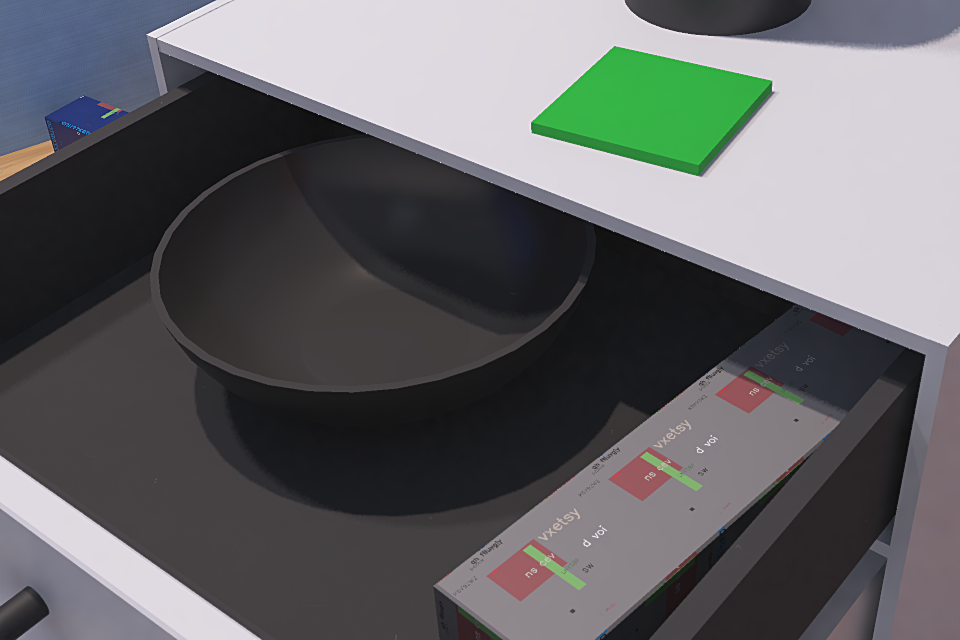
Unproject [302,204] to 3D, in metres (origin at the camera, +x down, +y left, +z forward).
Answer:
(-0.046, 0.071, 0.547)

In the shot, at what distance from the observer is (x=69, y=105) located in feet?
3.75

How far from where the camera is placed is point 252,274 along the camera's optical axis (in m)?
0.53

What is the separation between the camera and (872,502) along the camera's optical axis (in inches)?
16.25

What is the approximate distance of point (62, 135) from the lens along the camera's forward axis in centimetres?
113.0

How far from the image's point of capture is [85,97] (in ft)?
3.79

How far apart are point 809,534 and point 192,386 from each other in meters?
0.24

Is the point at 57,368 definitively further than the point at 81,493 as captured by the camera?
Yes

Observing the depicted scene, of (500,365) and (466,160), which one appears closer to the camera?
(500,365)

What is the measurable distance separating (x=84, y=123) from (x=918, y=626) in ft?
2.76

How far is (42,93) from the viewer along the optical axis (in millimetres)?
1156

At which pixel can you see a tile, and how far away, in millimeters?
(653, 109), 478 millimeters

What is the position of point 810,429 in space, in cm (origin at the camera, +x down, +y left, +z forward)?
(3.3, -10.1, 41.7)

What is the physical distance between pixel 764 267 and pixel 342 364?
17.0 centimetres

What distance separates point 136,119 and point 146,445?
0.14 meters

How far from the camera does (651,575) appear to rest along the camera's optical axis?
0.38 metres

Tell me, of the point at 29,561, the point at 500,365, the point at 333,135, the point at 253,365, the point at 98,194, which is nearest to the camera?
the point at 29,561

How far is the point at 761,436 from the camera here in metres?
0.42
